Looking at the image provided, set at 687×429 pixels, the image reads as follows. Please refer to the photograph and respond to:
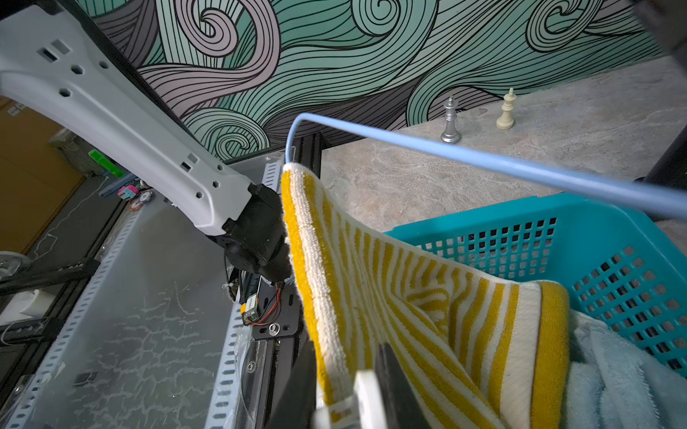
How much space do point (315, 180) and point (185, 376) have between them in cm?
38.9

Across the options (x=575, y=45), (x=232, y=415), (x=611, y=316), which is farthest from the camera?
(x=575, y=45)

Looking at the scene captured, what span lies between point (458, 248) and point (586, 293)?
129mm

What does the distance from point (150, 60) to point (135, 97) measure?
339 mm

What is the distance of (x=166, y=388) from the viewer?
1.193 ft

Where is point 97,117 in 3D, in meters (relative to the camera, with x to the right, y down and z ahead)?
(-0.191, -0.070, 0.197)

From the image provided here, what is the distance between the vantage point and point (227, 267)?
44.8cm

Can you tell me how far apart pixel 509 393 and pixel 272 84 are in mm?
542

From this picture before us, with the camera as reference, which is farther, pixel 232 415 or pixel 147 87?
pixel 147 87

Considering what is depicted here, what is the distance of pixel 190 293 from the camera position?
0.445m

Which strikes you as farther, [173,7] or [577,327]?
[173,7]

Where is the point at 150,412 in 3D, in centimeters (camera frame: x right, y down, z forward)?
(-26.2, 25.1, 35.2)

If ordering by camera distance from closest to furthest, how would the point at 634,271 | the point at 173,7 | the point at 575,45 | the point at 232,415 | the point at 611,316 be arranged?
the point at 634,271 < the point at 611,316 < the point at 232,415 < the point at 173,7 < the point at 575,45

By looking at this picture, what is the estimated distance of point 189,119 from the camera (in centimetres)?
55.4

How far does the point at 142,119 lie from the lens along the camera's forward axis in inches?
8.67

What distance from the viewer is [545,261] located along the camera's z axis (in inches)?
11.09

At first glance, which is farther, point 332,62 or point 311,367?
point 332,62

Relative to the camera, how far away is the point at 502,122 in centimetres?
43.9

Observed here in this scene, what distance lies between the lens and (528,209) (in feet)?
0.798

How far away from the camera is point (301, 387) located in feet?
0.235

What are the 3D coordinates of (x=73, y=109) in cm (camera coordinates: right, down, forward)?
(-19.9, -7.2, 18.7)

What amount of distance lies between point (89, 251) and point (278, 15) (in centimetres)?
65.1

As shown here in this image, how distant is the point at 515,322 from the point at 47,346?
76.1 cm
